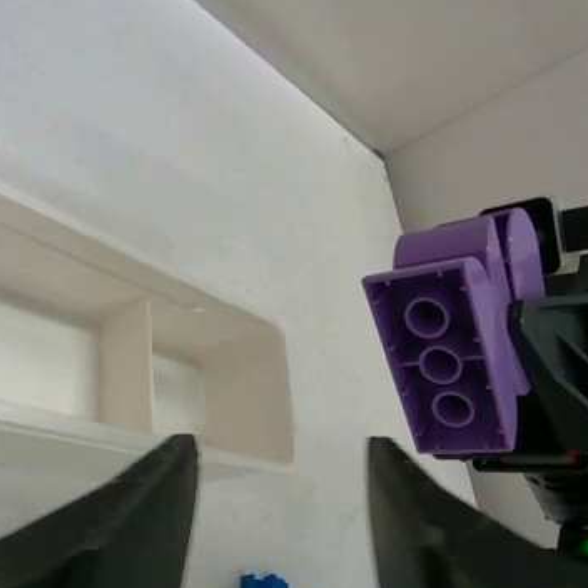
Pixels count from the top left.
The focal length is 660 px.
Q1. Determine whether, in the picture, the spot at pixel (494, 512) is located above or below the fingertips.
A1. below

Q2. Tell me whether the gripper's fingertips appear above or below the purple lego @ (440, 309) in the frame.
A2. below

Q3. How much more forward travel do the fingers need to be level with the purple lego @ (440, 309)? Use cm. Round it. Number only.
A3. 6

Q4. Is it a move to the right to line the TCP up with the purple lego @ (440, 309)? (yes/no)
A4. yes

